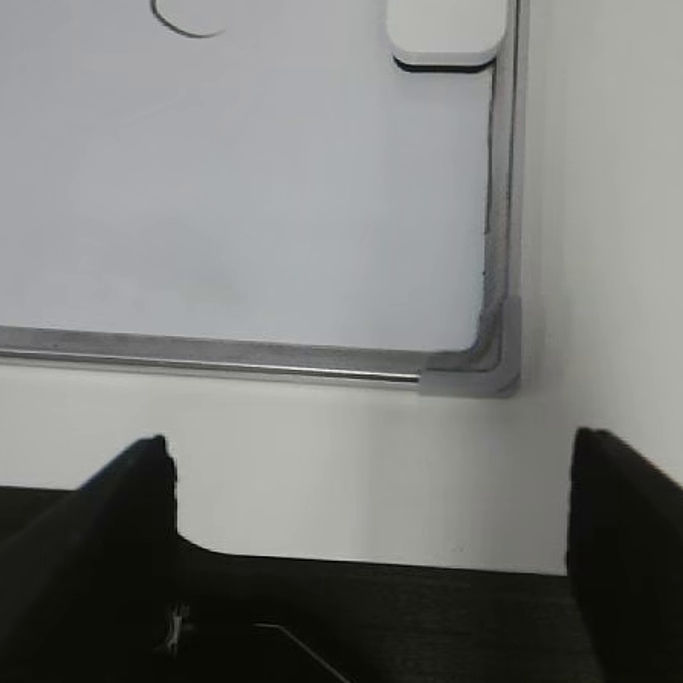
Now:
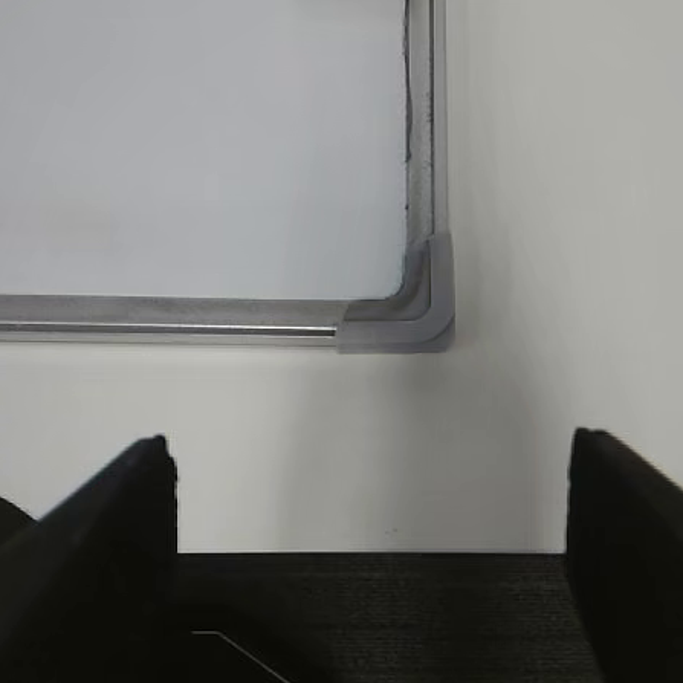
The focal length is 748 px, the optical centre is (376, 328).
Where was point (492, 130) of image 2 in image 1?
[560, 207]
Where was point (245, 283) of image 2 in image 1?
[344, 333]
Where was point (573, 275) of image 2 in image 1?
[626, 338]
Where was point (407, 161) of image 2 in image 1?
[486, 233]
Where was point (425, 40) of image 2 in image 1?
[504, 127]
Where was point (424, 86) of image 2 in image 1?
[501, 168]
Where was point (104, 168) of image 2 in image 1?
[230, 231]
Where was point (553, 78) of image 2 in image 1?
[616, 162]
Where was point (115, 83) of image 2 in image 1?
[240, 158]
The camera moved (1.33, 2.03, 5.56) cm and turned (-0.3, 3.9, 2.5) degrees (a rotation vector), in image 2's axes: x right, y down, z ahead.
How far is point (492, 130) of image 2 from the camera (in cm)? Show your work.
In image 1: (560, 207)
Lens distortion: small
Corrected for the turn = (560, 207) rotated by (0.3, -3.9, -2.5) degrees = (502, 198)
Shift in y = 198 - 130 = 68 px
Pixels from centre = 198 - 328 = -130 px
Depth = (focal length · move down - pixels from centre · move ahead) / shift = (748 · 2.03 - (-130) · 5.56) / 68 = (1518.44 - (-722.8)) / 68 = 2241.24 / 68 = 33.0 cm
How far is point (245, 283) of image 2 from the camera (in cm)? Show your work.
In image 1: (344, 333)
Lens distortion: small
Corrected for the turn = (344, 333) rotated by (0.3, -3.9, -2.5) degrees = (293, 332)
Shift in y = 332 - 283 = 49 px
Pixels from centre = 332 - 328 = 4 px
Depth = (focal length · move down - pixels from centre · move ahead) / shift = (748 · 2.03 - 4 · 5.56) / 49 = (1518.44 - 22.24) / 49 = 1496.2 / 49 = 30.5 cm
